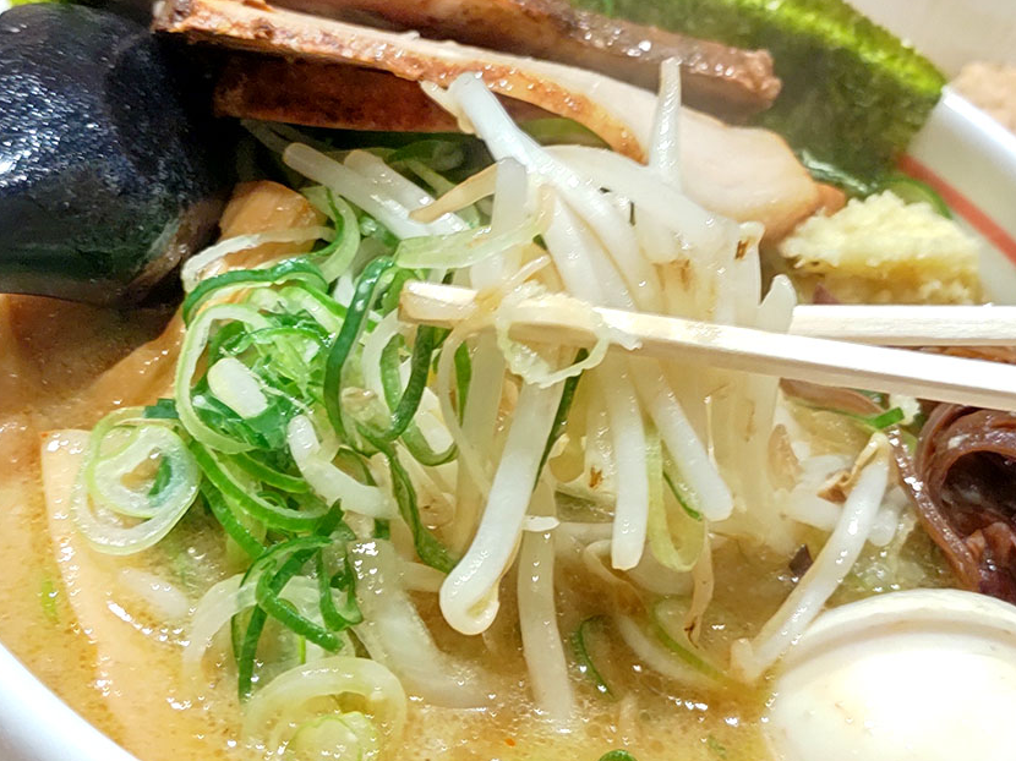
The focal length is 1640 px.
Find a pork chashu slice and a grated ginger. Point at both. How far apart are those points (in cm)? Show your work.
Pork chashu slice: at (547, 86), depth ≈ 26.5 cm
Grated ginger: at (885, 255), depth ≈ 28.8 cm
Difference in the image plane ≈ 6.4 cm
Depth difference = 28.8 − 26.5 = 2.3 cm
Straight-line distance = √(difference in the image plane² + depth difference²) = √(6.4² + 2.3²) = 6.8 cm
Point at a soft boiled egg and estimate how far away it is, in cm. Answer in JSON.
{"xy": [933, 721], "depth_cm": 23.4}
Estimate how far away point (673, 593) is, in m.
0.25
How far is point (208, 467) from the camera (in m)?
0.23
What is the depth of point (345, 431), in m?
0.23
